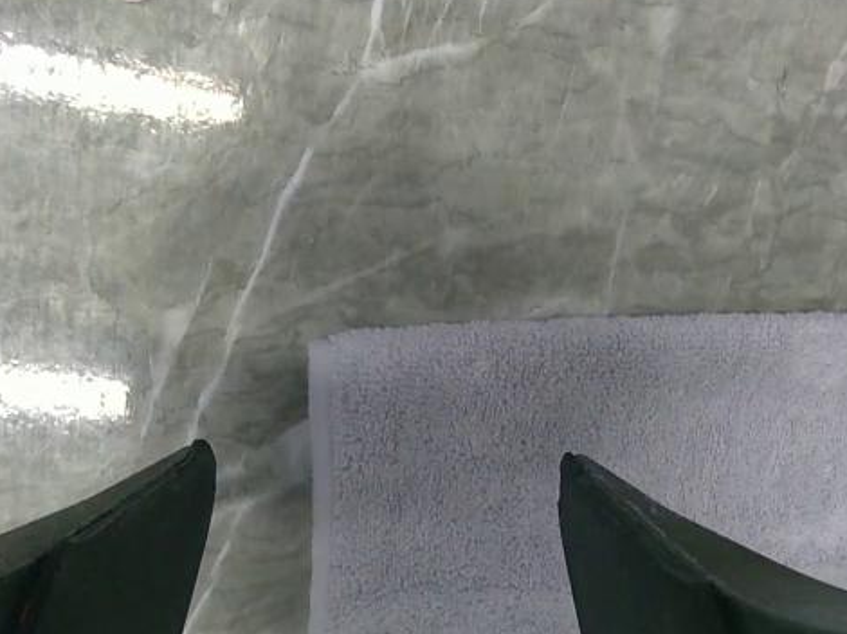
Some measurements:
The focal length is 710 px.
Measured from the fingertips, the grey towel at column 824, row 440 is 15 cm away.
